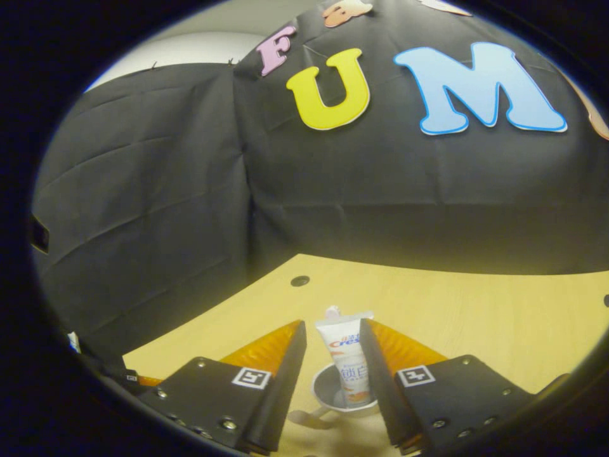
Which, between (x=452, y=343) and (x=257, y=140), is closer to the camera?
(x=452, y=343)

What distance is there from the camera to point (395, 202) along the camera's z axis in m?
0.45

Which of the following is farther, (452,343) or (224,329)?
(224,329)

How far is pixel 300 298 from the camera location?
0.44m

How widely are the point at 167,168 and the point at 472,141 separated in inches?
39.85

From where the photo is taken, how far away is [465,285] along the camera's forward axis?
30.4 cm

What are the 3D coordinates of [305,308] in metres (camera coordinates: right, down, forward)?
(-0.002, 0.188, 0.395)

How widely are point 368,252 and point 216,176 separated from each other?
721 mm

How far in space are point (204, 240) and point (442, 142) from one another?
0.91m

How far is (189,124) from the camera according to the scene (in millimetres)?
715

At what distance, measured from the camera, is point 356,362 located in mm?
125

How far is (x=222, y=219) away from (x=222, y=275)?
0.28 m

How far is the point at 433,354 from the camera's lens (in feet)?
0.23

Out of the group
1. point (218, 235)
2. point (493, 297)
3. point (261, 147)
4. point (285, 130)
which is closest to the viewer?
point (493, 297)

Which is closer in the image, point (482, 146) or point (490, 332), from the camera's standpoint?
point (490, 332)

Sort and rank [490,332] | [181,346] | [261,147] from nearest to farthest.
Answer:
[490,332]
[181,346]
[261,147]

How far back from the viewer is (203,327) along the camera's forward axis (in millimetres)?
387

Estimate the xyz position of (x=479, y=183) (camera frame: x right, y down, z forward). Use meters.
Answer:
(0.337, -0.105, 0.281)

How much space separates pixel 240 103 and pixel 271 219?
68.1 centimetres

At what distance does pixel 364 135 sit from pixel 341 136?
0.07 meters

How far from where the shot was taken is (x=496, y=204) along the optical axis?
0.26 m

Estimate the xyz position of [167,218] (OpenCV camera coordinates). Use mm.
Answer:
(-580, -54, 719)

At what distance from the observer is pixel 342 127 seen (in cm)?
48.8
